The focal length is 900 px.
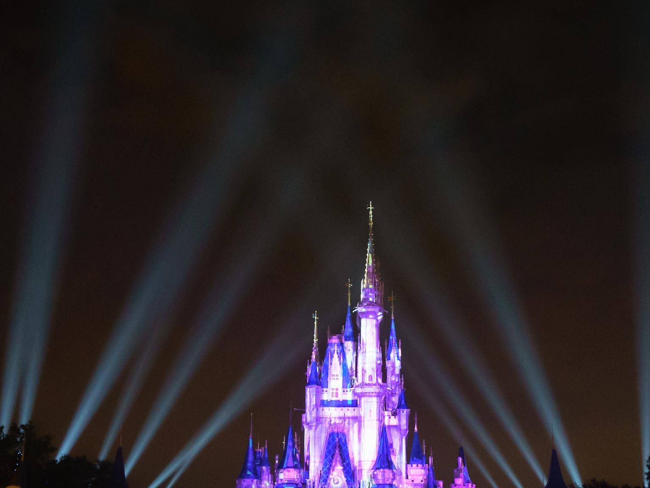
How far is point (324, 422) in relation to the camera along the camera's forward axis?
250 feet

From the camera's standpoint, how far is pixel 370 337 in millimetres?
79610

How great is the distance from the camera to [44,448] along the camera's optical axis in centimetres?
7030

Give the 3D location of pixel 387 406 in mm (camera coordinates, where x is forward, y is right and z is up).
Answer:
(78211, 5457, -14153)

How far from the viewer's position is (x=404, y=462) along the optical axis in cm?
7453

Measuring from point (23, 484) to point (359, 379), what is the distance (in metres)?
42.3

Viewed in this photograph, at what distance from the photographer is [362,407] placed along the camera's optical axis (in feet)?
250

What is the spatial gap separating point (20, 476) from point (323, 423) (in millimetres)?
53796

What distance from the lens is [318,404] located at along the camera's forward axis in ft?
253

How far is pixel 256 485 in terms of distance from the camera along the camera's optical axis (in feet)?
236

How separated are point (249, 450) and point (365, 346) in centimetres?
1351

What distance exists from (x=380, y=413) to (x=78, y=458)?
24.6 meters

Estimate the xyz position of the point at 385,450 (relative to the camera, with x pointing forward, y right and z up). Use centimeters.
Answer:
(6872, 463, -1584)

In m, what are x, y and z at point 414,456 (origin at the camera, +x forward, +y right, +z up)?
(72.07, 7.25, -17.15)

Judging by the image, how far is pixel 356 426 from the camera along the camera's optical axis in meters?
76.1

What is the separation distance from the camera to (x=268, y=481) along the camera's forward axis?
73108 mm
